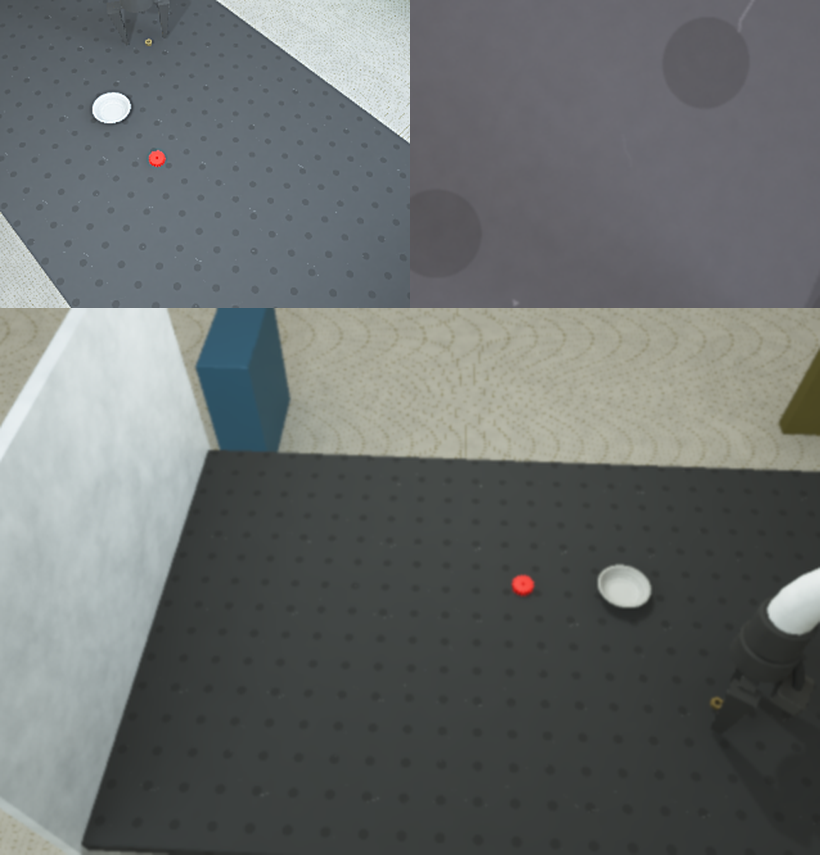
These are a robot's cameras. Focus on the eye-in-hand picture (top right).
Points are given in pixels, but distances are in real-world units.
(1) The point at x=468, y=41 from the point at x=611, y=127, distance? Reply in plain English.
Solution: 0.027 m
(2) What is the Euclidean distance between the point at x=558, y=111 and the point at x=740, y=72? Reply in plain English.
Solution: Roughly 0.031 m in a straight line.
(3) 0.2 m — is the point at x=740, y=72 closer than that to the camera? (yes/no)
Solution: yes
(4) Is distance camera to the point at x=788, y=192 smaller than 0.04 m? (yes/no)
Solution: no
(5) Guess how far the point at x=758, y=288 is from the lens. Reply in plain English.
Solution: Its depth is about 0.098 m.
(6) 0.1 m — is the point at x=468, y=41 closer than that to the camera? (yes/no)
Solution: yes
